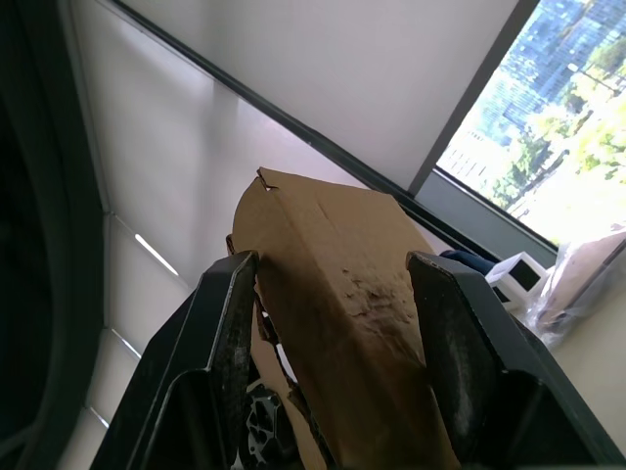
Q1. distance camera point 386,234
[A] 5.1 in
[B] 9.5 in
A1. A

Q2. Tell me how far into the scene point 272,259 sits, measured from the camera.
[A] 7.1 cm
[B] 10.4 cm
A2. B

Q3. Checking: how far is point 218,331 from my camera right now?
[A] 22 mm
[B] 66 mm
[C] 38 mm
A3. B

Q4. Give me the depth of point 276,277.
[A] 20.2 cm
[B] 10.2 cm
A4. B

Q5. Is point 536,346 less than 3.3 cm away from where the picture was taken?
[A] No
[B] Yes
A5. A

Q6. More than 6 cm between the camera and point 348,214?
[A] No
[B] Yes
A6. B

